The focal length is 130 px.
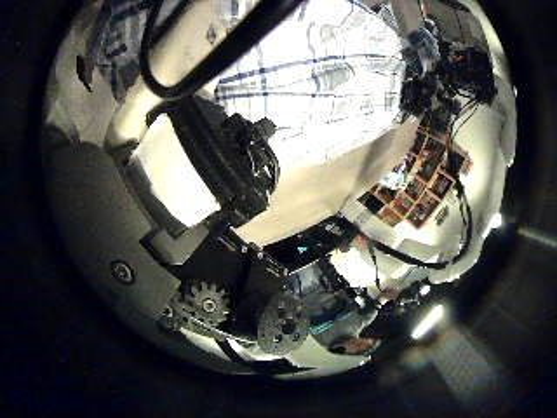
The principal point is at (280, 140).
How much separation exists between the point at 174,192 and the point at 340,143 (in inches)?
9.79

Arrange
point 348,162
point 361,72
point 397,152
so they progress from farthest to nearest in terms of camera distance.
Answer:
1. point 397,152
2. point 348,162
3. point 361,72

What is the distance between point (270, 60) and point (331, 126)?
0.121 metres

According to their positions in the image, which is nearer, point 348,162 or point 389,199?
point 348,162

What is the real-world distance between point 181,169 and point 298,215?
0.247 meters

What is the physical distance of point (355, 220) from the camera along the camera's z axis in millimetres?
443

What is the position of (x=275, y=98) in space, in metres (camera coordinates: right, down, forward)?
(-0.005, -0.043, 0.129)

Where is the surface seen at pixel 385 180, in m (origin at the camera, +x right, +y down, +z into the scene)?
(1.287, 0.480, 1.302)

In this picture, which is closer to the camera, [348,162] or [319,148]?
[319,148]

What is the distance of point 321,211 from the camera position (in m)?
0.316

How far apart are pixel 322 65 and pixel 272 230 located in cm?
31.4

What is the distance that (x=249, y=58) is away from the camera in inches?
4.01

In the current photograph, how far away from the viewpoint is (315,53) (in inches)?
4.80

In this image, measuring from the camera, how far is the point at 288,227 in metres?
0.277

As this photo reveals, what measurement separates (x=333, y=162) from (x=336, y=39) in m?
0.198

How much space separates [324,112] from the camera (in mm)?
163

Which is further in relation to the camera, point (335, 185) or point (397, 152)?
point (397, 152)

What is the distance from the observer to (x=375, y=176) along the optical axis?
41.6cm

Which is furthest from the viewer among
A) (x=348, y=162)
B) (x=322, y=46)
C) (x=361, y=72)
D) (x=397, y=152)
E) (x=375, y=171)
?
(x=397, y=152)

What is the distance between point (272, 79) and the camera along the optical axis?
11.9 cm

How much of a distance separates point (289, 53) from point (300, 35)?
2.2cm

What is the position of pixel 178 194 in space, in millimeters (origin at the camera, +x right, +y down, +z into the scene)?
(-124, 65, 127)

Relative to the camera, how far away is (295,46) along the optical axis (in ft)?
0.364
